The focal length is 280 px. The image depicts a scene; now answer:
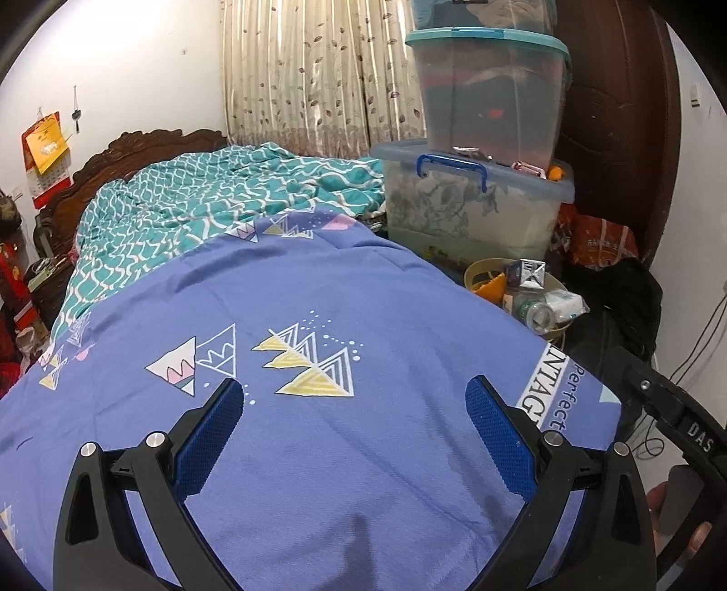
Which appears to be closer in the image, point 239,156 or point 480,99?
point 480,99

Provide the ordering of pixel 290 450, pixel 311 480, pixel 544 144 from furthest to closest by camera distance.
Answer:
pixel 544 144
pixel 290 450
pixel 311 480

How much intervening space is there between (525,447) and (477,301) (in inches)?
12.60

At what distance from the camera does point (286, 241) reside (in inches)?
21.19

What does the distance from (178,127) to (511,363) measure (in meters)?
2.55

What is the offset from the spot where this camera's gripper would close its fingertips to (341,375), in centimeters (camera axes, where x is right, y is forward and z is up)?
(-1.6, 15.4, -3.8)

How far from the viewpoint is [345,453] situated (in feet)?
0.70

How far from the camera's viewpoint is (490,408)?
0.295 feet

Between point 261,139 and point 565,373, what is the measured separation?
219.1 centimetres

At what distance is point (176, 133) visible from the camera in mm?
1551

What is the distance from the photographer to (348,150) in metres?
1.37

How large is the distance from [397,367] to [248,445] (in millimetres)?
171

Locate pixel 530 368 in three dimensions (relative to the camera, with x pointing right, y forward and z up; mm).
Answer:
(198, 270, -71)

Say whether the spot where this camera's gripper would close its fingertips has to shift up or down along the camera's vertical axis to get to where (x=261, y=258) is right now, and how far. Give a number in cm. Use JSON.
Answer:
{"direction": "up", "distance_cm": 12.5}

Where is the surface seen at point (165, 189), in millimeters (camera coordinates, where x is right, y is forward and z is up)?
(-1224, 1358, 741)

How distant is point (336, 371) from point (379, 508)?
0.492ft

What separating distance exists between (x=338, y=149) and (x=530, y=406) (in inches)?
61.81

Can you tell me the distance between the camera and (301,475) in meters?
0.20

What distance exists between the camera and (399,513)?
0.17 m

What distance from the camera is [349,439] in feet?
0.74

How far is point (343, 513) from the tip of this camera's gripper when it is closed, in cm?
13.2

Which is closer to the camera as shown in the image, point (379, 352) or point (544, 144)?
point (379, 352)

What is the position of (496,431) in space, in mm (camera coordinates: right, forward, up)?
(50, 83, -45)

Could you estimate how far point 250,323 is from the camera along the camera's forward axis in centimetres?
36.2

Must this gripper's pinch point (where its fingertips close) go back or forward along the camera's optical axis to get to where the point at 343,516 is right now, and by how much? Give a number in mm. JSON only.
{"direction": "forward", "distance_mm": 39}

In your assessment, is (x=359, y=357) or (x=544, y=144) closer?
(x=359, y=357)

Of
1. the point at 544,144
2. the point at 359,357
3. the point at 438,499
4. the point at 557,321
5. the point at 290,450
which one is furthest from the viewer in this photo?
the point at 544,144
